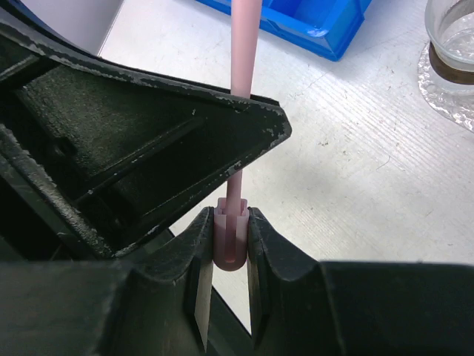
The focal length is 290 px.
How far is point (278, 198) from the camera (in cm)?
39.1
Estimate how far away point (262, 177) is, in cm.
40.3
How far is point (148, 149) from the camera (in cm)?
9.8
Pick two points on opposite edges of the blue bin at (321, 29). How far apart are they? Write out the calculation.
Physical size: about 12.0 cm
Edges: (264, 30), (357, 30)
Size in the image = 357 - 264 = 93 px
